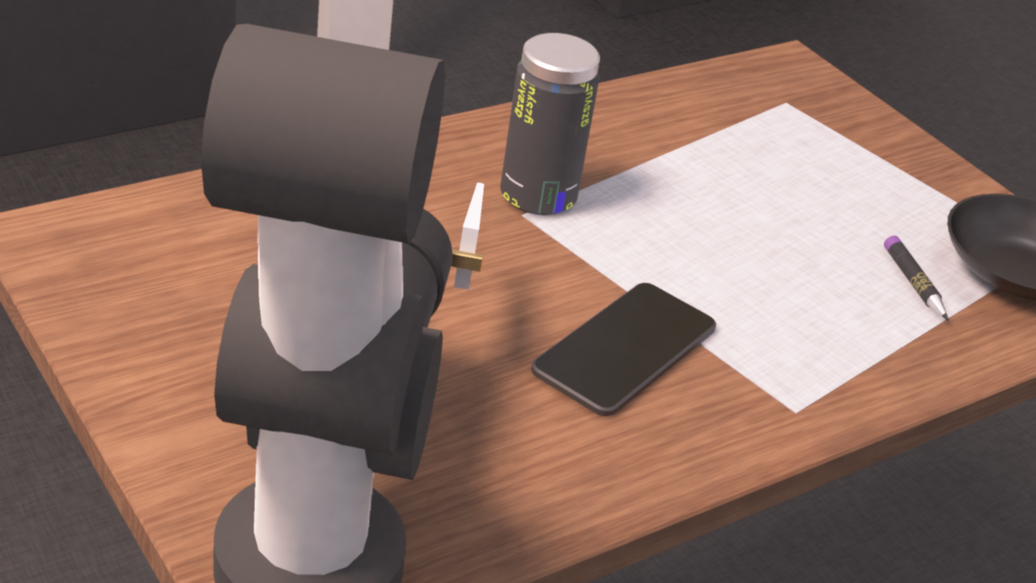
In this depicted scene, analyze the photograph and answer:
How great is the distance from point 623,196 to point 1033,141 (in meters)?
1.99

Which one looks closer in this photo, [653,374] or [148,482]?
[148,482]

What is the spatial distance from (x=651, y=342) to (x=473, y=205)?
179 mm

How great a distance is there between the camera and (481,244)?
4.105ft

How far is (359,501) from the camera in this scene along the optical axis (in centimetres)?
88.8

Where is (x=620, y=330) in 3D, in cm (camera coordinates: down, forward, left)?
(3.0, 117.0, -7.8)

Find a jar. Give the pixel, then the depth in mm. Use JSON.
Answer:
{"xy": [549, 123], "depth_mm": 1234}

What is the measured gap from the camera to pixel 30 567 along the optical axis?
1.88 metres

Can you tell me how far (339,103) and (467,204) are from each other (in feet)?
2.00

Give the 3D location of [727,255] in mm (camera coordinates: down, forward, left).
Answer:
(-30, 1283, -176)

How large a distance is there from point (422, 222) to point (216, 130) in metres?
0.34

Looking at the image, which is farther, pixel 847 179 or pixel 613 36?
pixel 613 36

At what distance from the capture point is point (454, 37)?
310.4cm

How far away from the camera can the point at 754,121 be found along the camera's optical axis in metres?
1.47

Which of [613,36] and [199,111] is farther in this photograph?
[613,36]

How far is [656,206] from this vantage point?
1328 mm

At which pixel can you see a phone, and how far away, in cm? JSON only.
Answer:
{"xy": [623, 348], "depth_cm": 115.3}

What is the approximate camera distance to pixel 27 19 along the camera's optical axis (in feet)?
8.03

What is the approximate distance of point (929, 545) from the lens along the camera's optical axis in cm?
211.6
